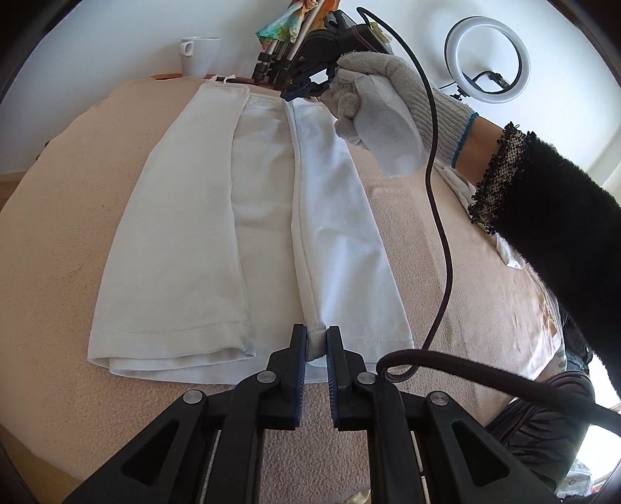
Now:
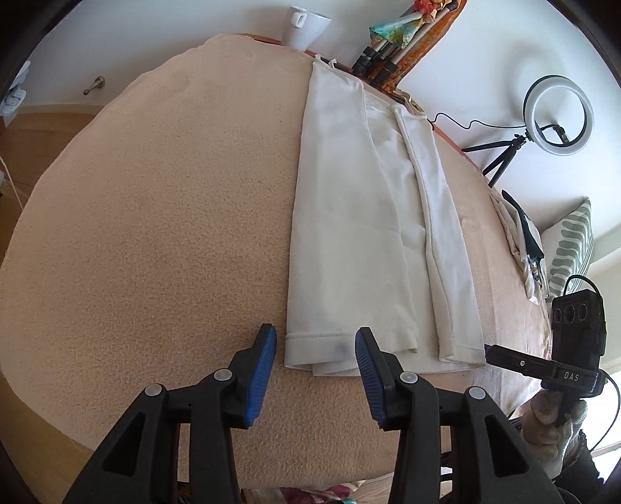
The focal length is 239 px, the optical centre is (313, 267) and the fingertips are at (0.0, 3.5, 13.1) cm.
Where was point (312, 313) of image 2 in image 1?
[106, 312]
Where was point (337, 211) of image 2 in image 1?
[157, 212]
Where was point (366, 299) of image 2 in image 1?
[171, 294]
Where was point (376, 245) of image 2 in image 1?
[197, 234]
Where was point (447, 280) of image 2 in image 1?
[319, 255]
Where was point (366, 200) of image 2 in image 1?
[196, 192]
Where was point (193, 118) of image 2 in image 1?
[70, 167]
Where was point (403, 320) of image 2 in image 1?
[220, 314]
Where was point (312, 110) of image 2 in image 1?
[172, 127]
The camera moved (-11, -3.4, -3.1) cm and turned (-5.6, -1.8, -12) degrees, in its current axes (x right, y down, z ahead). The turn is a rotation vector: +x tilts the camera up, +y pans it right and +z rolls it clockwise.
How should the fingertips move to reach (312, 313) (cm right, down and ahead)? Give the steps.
Match in image 1: (106, 312)
Lens distortion: too large to triangulate
Estimated depth ≈ 13.1 cm
Right of the camera = (x - centre x) × depth / focal length = (312 - 313) × 13.1 / 239 = -0.1 cm
Down from the camera = (y - centre y) × depth / focal length = (313 - 267) × 13.1 / 239 = 2.5 cm
Offset = (right, down, depth) - fingertips = (-0.1, 2.5, 13.1) - (0.0, 3.5, 13.1) = (-0.1, -1.0, 0.0) cm
Between the fingers? yes
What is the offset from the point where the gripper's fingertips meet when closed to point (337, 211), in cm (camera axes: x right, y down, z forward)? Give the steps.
Match in image 1: (157, 212)
Lens distortion: too large to triangulate
Estimated depth ≈ 16.6 cm
Right of the camera = (x - centre x) × depth / focal length = (337 - 313) × 16.6 / 239 = 1.7 cm
Down from the camera = (y - centre y) × depth / focal length = (211 - 267) × 16.6 / 239 = -3.9 cm
Offset = (right, down, depth) - fingertips = (1.7, -3.9, 16.6) - (0.0, 3.5, 13.1) = (1.7, -7.4, 3.5) cm
Between the fingers? no
